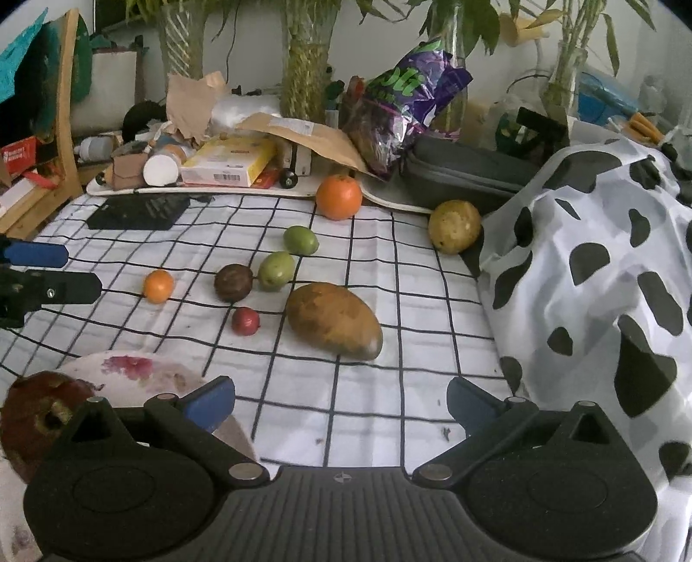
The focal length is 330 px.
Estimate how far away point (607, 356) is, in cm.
17.3
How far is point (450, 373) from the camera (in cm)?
23.0
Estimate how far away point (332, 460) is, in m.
0.180
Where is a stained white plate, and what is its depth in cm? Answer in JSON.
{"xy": [130, 372], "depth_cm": 18.2}
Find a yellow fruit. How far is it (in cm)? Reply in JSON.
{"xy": [454, 226], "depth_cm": 30.9}
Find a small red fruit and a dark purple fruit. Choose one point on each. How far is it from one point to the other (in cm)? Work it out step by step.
Small red fruit: pixel (245, 320), depth ≈ 23.4 cm
Dark purple fruit: pixel (234, 282), depth ≈ 25.6 cm
Gap in the image plane ≈ 3.4 cm
Depth gap = 25.6 - 23.4 = 2.2 cm
Distance = √(gap in the image plane² + depth gap²) = √(3.4² + 2.2²) = 4.0 cm
